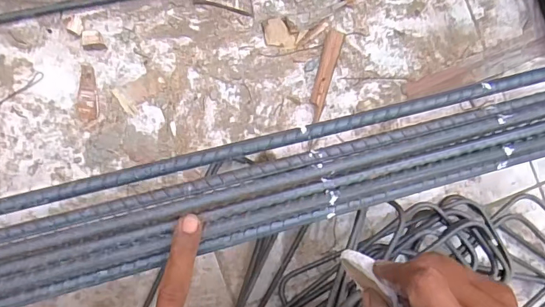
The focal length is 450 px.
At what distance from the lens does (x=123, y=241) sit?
1.022 feet

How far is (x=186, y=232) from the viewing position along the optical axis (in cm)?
30.2

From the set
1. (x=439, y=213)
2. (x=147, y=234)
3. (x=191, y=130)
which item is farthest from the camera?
(x=191, y=130)

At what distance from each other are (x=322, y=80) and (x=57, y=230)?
1.097 feet

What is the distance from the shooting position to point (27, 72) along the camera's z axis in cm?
50.9

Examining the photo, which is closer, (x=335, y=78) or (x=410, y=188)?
(x=410, y=188)

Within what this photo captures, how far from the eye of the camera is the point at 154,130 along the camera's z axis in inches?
20.38

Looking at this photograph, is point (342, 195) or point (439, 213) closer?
point (342, 195)

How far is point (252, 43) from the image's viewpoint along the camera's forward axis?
535 millimetres

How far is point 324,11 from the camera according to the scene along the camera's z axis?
0.539m

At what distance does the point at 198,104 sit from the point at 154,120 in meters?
0.054

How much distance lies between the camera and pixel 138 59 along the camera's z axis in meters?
0.522

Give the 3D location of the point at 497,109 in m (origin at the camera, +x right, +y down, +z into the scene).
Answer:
(0.175, -0.034, 0.347)

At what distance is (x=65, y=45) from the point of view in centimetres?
51.4

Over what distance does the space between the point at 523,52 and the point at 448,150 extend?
1.037ft

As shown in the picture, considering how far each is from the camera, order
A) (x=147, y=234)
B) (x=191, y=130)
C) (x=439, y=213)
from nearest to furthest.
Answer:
(x=147, y=234)
(x=439, y=213)
(x=191, y=130)

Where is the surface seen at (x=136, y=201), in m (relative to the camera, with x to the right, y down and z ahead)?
(-0.095, 0.034, 0.315)

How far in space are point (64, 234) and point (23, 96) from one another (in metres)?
0.278

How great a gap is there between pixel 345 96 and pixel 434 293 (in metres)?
0.332

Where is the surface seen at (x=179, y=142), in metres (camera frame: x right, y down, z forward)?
(-0.108, -0.012, 0.521)

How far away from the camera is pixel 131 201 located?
314 millimetres

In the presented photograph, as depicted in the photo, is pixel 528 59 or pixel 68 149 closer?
pixel 68 149

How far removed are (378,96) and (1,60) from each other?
17.28 inches
